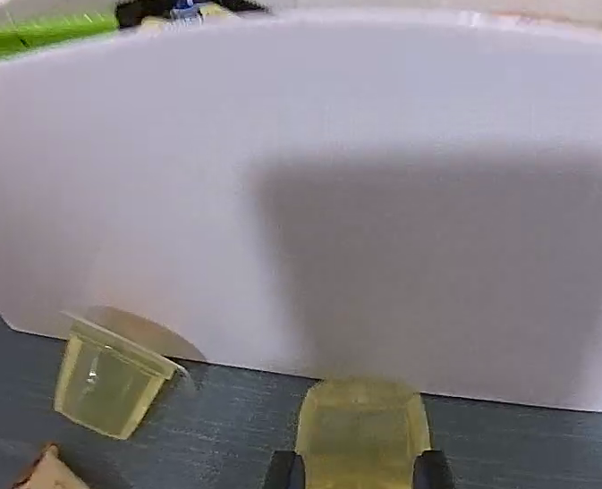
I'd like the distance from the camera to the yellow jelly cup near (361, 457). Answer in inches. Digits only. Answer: 4.9
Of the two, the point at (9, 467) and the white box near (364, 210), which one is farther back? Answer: point at (9, 467)
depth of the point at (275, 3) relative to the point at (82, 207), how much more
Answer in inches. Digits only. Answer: 5.8
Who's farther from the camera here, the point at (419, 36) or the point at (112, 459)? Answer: point at (112, 459)
